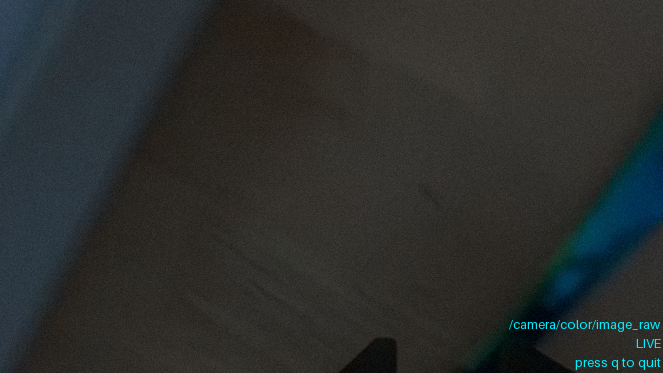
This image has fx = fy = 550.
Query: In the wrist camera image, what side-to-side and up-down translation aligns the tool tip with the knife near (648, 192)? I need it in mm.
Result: Move 45mm right and 27mm up.
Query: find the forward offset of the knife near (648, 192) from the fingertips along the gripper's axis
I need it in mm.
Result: 23mm ahead.
